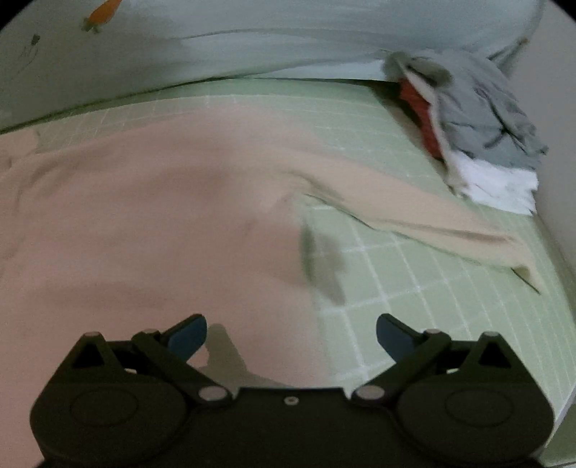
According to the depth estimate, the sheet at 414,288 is 0.205 meters from the camera.
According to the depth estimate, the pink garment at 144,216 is 0.183 meters from the camera.
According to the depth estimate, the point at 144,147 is 0.229 meters from the camera.
